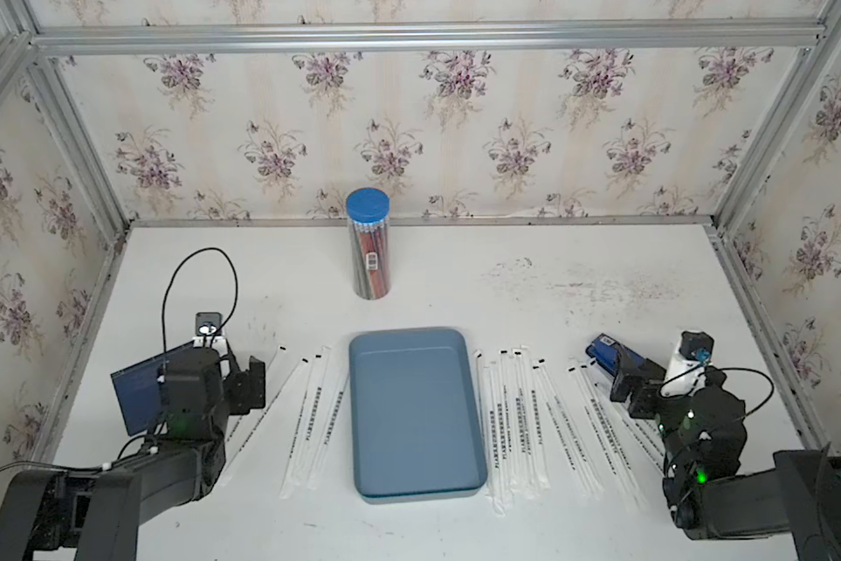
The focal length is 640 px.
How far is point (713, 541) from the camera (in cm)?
67.8
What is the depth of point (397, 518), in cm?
87.2
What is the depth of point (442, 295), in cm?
111.5
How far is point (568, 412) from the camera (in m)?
0.97
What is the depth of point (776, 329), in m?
1.14
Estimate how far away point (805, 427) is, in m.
1.00
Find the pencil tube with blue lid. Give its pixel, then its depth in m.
(368, 209), 0.978 m
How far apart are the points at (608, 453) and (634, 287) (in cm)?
33.9
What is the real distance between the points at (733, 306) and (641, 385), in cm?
41.0
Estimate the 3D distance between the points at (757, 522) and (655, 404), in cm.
24.1
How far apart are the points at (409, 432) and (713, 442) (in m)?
0.42
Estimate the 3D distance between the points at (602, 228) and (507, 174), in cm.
22.2
